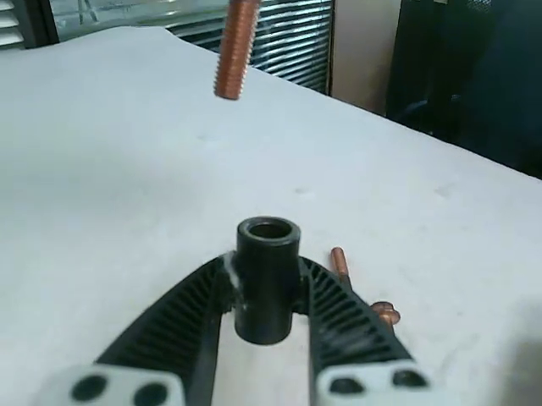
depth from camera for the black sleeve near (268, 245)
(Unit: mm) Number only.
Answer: 111
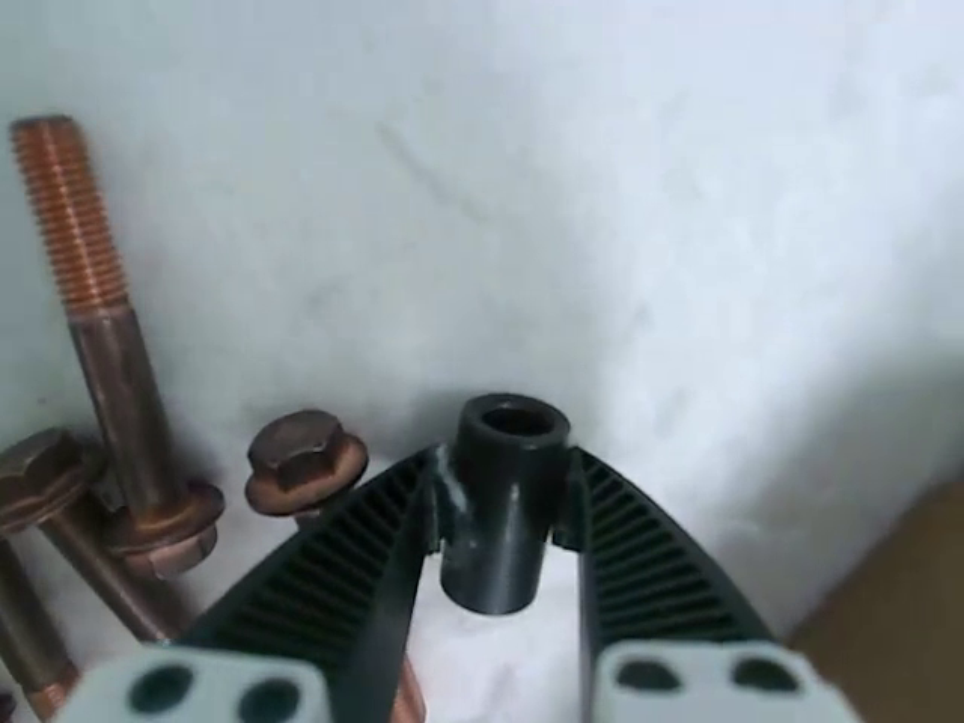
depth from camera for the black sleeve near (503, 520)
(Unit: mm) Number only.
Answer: 103
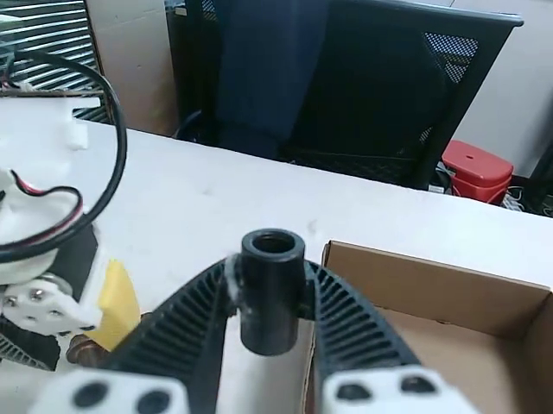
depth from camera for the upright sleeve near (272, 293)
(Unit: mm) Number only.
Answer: 113
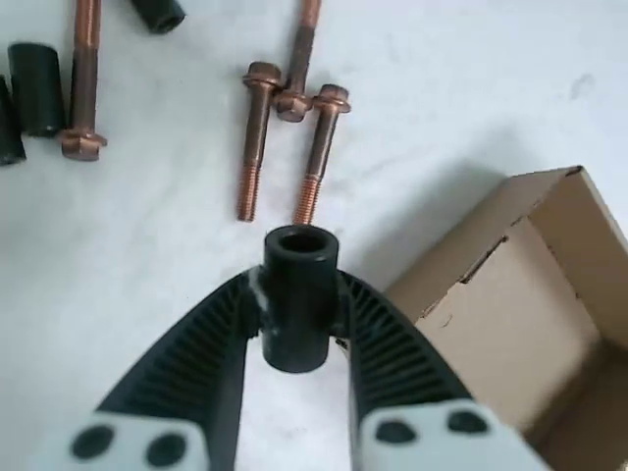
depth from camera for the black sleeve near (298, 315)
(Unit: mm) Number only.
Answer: 115
